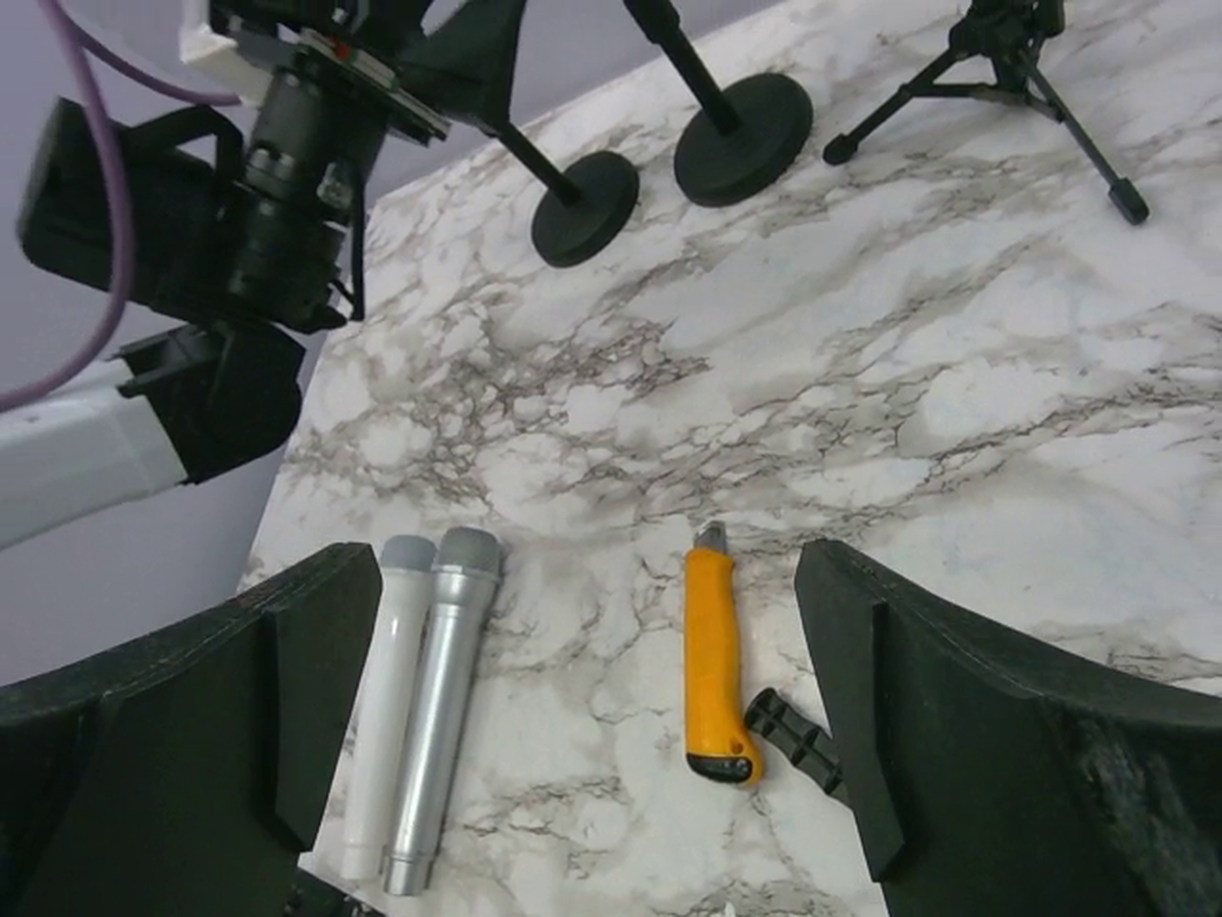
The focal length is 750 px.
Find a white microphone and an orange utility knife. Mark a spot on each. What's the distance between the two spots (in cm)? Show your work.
White microphone: at (388, 679), depth ≈ 52.9 cm
Orange utility knife: at (722, 753), depth ≈ 36.3 cm
Offset across the image ≈ 21.3 cm
Depth offset = 52.9 − 36.3 = 16.6 cm
Distance = √(offset across the image² + depth offset²) = √(21.3² + 16.6²) = 27.0 cm
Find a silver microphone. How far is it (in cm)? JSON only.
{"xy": [464, 568], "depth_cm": 50.8}
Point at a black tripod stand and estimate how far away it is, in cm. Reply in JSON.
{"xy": [1007, 33], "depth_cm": 37.3}
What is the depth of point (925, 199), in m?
0.442
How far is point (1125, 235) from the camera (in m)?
0.363
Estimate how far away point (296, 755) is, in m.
0.111
